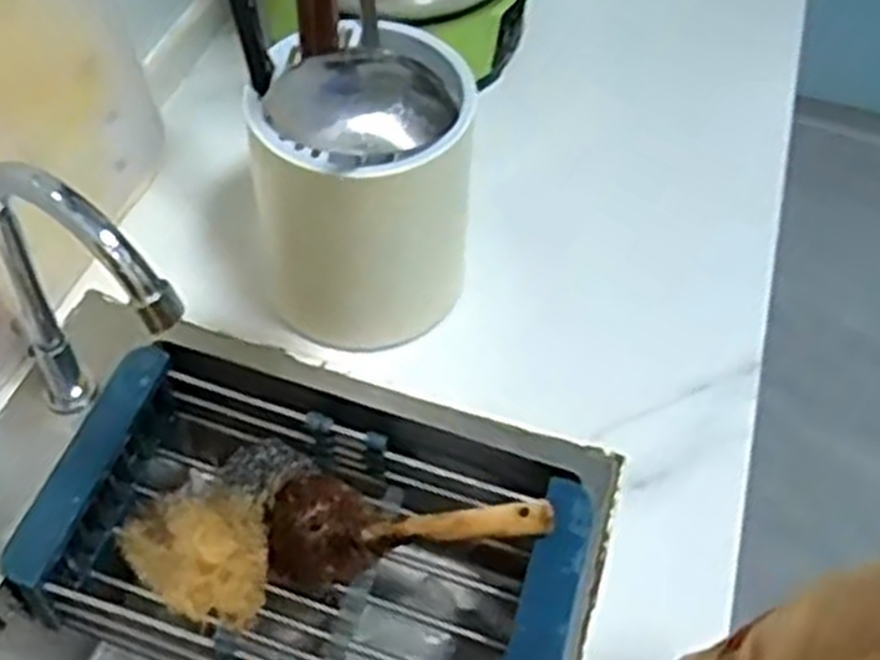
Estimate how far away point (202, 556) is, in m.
0.700
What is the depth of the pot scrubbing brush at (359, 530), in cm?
70.3
